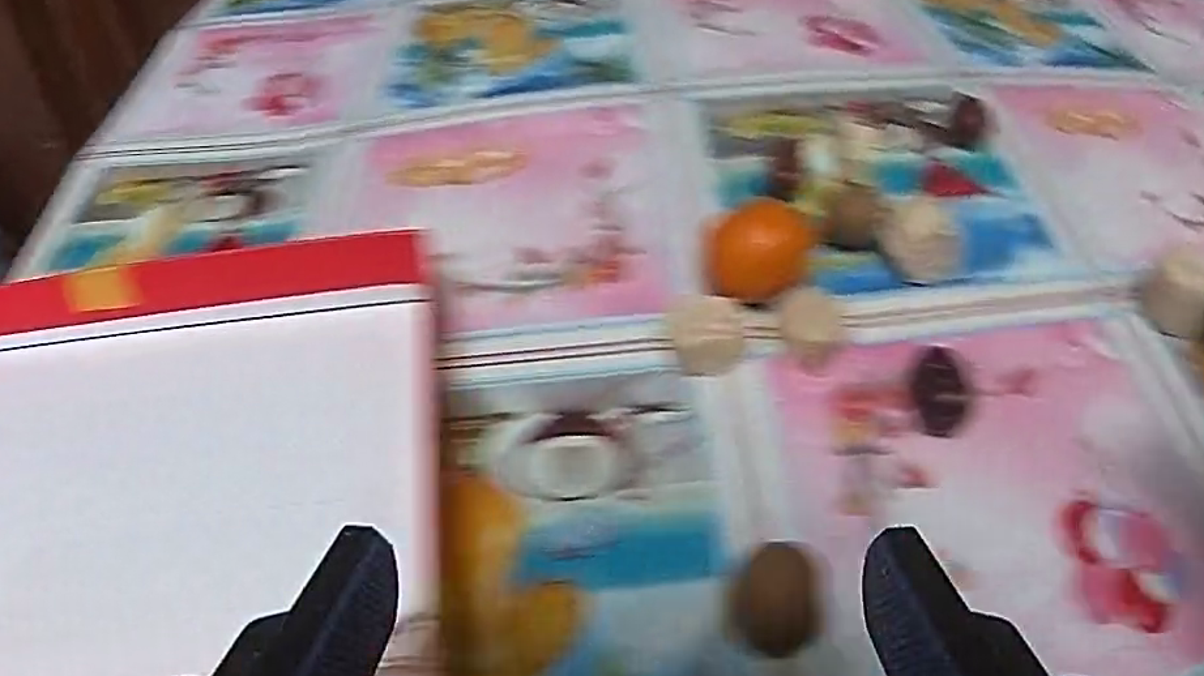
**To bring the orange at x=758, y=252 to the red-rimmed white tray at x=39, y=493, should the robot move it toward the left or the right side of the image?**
left

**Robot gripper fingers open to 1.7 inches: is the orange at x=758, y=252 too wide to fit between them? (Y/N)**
N

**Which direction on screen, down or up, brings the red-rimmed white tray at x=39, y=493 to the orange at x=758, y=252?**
up

